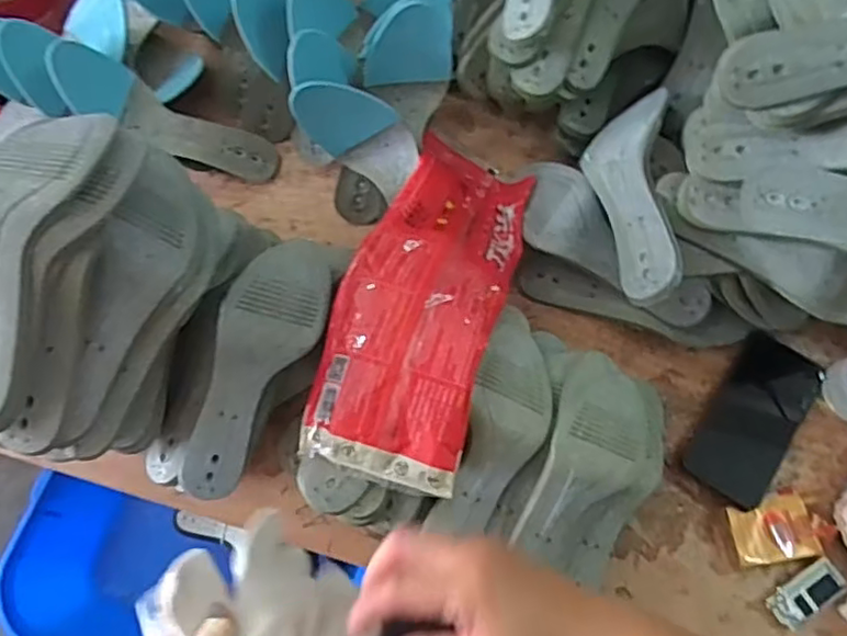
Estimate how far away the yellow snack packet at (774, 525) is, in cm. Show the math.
Edge pixels: (733, 543), (812, 521)
Real size ~ 7.4 cm
Size in the image = sqrt((812 - 733)**2 + (543 - 521)**2) = 82 px
Focal length ~ 680 px
Distance from the camera = focal length * real size / size in the image = 680 * 7.4 / 82 = 61.4 cm
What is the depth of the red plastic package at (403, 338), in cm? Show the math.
Edge pixels: (461, 154), (366, 479)
Real size ~ 30.7 cm
Size in the image = sqrt((461 - 366)**2 + (479 - 154)**2) = 339 px
Distance from the camera = focal length * real size / size in the image = 680 * 30.7 / 339 = 61.6 cm
